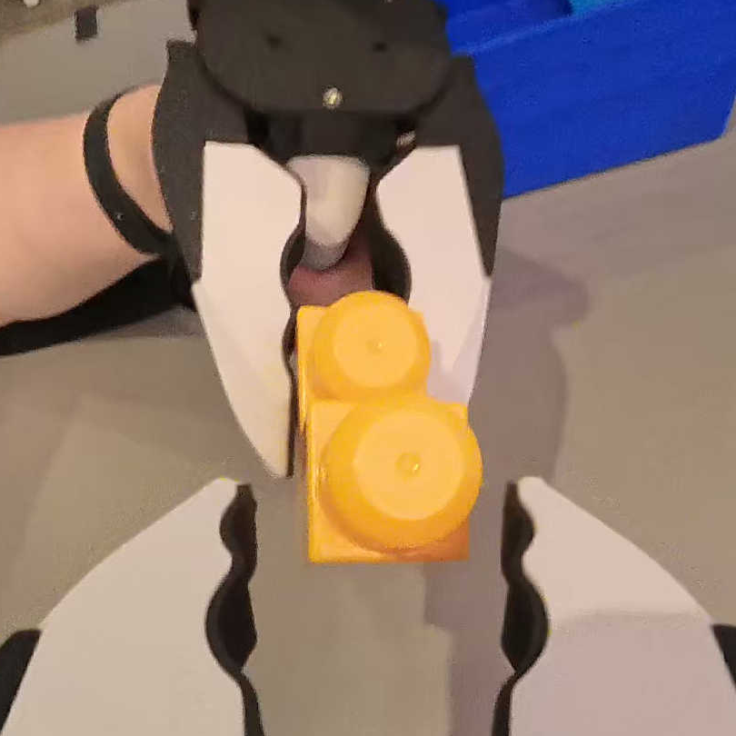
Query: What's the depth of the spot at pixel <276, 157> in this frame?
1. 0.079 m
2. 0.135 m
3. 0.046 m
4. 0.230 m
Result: 4. 0.230 m
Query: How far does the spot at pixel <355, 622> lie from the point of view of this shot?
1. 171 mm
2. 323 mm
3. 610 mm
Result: 2. 323 mm
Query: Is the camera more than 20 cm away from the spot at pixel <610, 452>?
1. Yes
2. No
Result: 1. Yes
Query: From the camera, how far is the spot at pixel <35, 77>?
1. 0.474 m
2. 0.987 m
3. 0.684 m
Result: 3. 0.684 m
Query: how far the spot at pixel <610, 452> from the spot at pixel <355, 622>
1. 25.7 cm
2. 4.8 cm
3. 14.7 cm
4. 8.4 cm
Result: 3. 14.7 cm
